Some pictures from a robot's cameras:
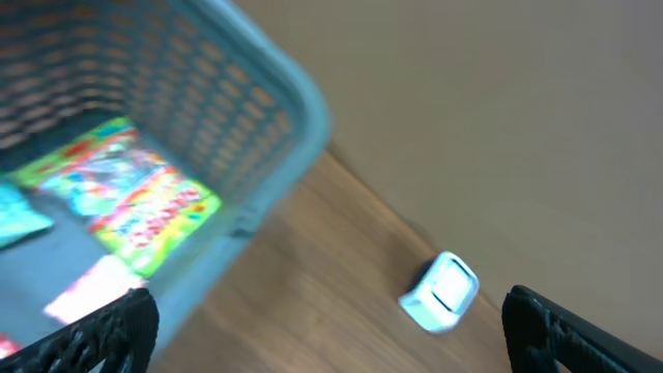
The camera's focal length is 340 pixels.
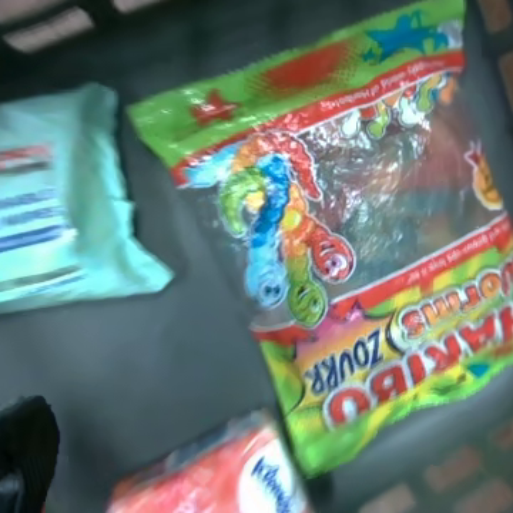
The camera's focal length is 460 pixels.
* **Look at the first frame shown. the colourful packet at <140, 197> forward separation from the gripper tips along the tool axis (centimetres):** 29.6
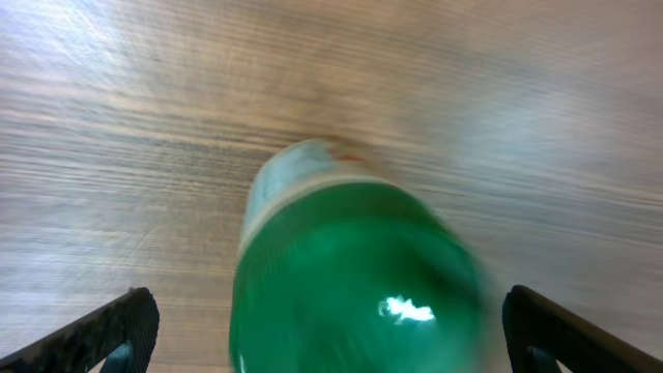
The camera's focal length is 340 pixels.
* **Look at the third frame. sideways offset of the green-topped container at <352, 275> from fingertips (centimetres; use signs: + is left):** -0.5
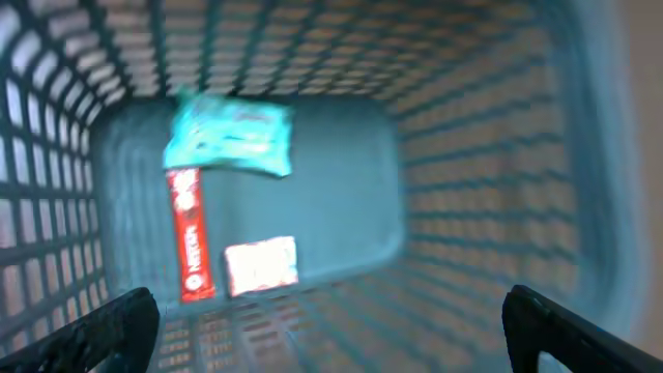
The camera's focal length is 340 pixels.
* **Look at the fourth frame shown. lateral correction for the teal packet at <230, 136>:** left
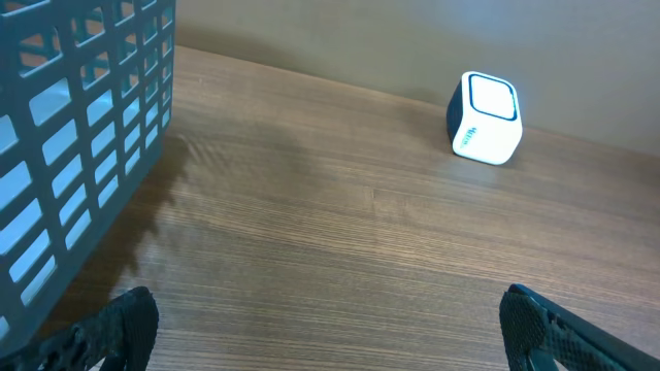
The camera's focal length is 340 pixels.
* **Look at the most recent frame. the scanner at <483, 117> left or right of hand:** right
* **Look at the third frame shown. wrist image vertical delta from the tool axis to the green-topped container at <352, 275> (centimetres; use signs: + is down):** -2.4
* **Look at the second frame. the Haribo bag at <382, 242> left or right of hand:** right
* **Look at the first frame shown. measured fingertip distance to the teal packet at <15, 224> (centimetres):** 41.5
